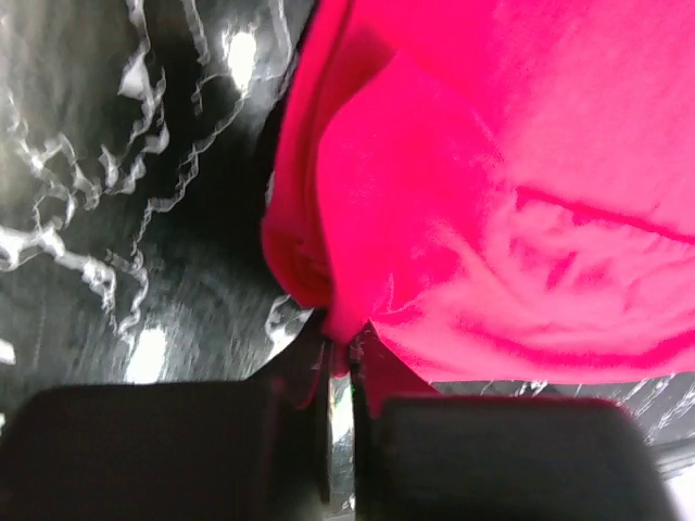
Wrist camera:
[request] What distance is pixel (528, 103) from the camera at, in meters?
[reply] The depth is 0.135 m.
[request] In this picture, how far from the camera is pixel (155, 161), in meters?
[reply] The camera is 0.100 m from pixel (155, 161).
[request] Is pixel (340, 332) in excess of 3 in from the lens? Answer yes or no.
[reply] Yes
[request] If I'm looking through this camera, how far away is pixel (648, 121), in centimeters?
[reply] Close to 16.1 cm.
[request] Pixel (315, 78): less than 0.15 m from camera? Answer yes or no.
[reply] Yes
